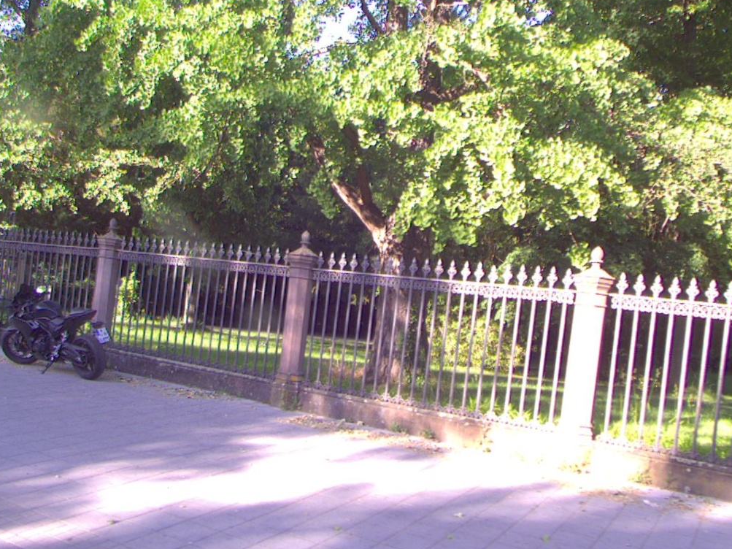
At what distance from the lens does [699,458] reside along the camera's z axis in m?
6.93

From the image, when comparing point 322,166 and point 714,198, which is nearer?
point 714,198

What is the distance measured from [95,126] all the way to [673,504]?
1038 centimetres

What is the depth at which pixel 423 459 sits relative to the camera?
725cm

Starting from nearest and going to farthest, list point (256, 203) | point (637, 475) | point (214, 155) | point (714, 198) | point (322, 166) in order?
point (637, 475), point (714, 198), point (214, 155), point (322, 166), point (256, 203)

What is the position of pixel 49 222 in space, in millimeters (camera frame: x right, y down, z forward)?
(-15647, -2455, 35329)

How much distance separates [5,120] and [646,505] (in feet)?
49.3

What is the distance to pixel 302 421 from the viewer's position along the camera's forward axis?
27.7ft

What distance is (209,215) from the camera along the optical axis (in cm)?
2713

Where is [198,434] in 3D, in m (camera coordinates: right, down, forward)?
(-1.74, 1.60, 7.36)

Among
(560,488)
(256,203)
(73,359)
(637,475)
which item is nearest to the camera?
(560,488)

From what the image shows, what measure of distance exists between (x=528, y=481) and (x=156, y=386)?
539cm

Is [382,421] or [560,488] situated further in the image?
[382,421]

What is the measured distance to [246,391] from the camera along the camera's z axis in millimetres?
9548

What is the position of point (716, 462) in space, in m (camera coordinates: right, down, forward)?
(3.34, 1.73, 6.86)

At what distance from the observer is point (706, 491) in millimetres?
6803

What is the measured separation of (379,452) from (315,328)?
2.35 metres

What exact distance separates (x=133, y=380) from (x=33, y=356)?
1.58m

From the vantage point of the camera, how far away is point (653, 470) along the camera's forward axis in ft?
23.0

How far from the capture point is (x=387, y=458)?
23.5 feet

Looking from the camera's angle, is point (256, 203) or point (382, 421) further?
point (256, 203)

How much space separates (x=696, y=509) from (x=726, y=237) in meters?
5.09

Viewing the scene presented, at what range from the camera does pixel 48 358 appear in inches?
397
